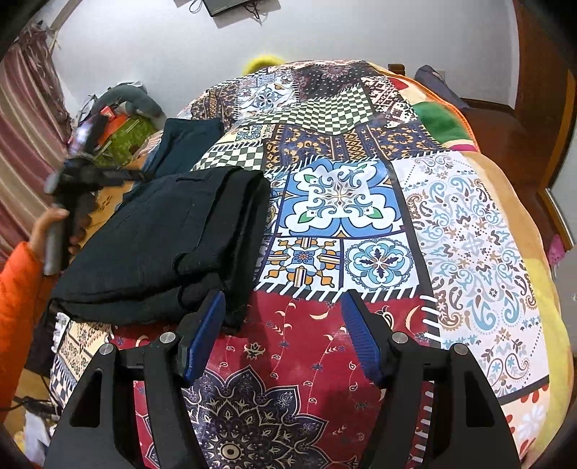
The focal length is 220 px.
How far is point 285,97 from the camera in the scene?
1.836 ft

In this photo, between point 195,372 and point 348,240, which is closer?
point 195,372

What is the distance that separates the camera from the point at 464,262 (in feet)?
0.45

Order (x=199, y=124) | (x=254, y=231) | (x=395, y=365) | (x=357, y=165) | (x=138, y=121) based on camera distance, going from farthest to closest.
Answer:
(x=138, y=121), (x=199, y=124), (x=357, y=165), (x=254, y=231), (x=395, y=365)

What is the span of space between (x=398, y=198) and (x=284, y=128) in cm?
24.5

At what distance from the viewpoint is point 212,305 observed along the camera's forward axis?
9.7 centimetres

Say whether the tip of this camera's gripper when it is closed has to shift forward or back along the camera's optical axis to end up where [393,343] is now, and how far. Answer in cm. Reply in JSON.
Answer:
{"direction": "back", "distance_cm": 6.1}

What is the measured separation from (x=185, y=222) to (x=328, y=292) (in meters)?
0.13

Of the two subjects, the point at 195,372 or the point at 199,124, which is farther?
the point at 199,124

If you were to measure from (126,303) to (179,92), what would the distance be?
68.47 inches

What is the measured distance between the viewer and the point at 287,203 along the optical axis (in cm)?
26.0

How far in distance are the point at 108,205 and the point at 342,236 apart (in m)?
0.84

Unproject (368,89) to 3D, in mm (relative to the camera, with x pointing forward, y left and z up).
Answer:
(404, -200, 347)

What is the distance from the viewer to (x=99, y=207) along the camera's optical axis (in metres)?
0.68

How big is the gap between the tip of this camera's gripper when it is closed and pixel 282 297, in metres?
0.04

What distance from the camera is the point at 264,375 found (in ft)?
0.41

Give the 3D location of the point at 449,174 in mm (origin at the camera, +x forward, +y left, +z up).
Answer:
(185, -182, 70)

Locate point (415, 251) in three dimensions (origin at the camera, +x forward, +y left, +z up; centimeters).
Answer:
(17.0, -11.7, -1.1)

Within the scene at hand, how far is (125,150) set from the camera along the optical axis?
1.20 meters

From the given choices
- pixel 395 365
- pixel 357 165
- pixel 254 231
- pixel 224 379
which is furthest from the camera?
pixel 357 165

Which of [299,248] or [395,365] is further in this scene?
[299,248]

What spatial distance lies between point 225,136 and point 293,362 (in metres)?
0.39

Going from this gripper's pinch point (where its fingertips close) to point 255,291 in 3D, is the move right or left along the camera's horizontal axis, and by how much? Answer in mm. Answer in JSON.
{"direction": "left", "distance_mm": 22}

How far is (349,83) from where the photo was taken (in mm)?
448

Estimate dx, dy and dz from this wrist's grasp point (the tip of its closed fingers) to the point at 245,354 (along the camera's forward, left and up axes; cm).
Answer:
(0.6, 2.6, -4.1)

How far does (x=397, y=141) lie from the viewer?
283 mm

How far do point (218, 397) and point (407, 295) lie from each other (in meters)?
0.15
